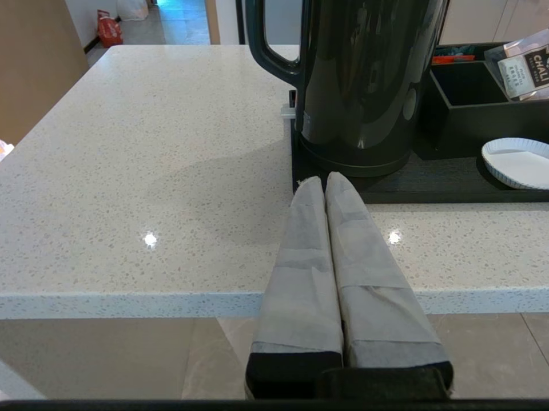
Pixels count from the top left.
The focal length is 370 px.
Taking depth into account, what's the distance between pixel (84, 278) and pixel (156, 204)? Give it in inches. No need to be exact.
4 inches.
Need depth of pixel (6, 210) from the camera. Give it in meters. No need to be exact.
0.39 meters.
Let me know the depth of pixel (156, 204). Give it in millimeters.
391 millimeters.
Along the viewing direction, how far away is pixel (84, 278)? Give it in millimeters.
324 millimeters.
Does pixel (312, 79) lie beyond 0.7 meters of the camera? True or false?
False.
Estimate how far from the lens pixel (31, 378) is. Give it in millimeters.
431 millimeters.
